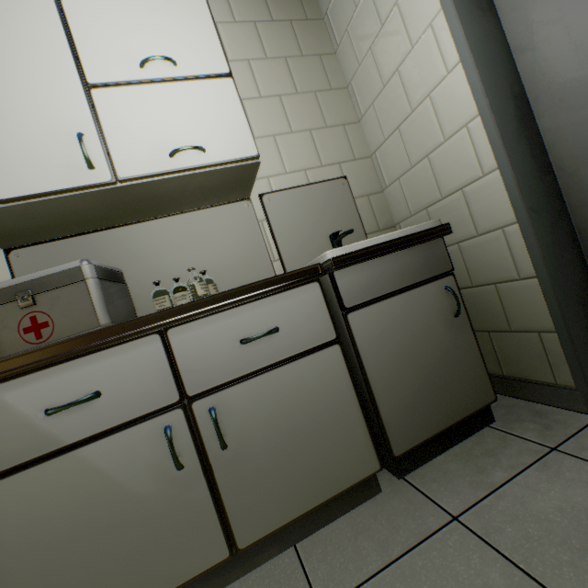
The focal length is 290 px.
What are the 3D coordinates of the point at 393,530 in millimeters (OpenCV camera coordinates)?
(338, 802, 997)

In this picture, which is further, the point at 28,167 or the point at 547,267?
the point at 547,267

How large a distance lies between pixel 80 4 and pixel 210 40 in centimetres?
51

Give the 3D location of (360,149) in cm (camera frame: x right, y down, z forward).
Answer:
(45, -97, 198)

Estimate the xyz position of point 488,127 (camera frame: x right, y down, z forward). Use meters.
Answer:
(0.83, -0.71, 1.26)

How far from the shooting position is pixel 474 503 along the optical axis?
998 millimetres

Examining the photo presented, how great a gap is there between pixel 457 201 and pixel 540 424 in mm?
1090

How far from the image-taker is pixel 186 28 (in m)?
1.30

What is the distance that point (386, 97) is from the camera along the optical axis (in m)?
1.73

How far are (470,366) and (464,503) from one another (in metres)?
0.55

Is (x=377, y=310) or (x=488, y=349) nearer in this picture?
(x=377, y=310)

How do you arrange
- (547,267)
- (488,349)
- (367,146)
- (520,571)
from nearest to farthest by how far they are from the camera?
(520,571) < (547,267) < (488,349) < (367,146)

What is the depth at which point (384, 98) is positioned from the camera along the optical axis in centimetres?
175

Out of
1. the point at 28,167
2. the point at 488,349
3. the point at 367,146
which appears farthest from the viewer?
the point at 367,146

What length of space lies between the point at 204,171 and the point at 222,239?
440 mm

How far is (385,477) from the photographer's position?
1265 millimetres

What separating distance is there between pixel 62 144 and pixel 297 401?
1315 millimetres

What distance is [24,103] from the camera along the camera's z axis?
110 centimetres

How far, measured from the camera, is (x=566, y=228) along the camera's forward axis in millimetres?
1272

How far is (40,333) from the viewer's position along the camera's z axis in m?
1.02

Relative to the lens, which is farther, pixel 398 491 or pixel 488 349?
pixel 488 349

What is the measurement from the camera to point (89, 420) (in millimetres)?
907

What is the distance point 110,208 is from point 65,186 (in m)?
0.22
